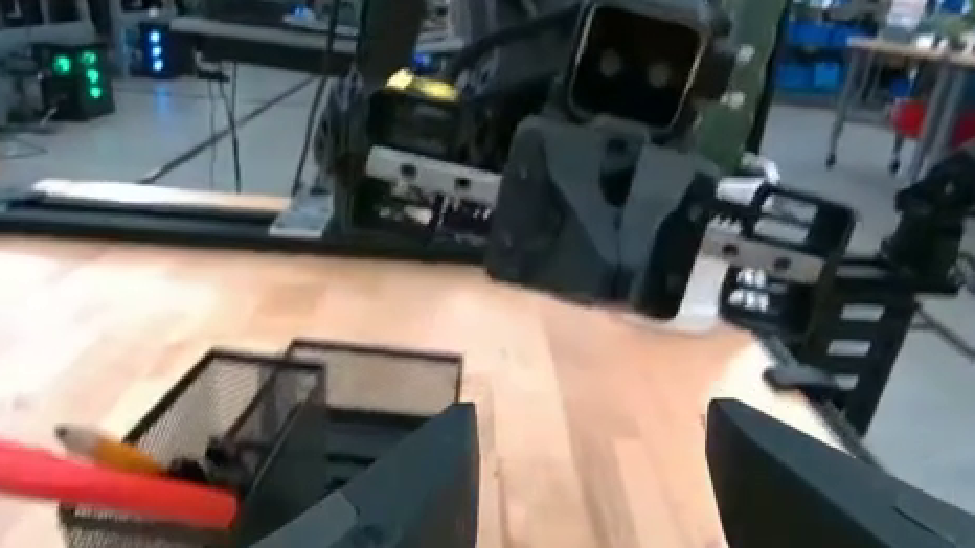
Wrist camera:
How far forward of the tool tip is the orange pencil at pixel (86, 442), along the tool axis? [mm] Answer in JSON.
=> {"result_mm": 43}
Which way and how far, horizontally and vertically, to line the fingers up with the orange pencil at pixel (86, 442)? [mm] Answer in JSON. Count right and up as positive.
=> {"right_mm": -116, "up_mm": -31}
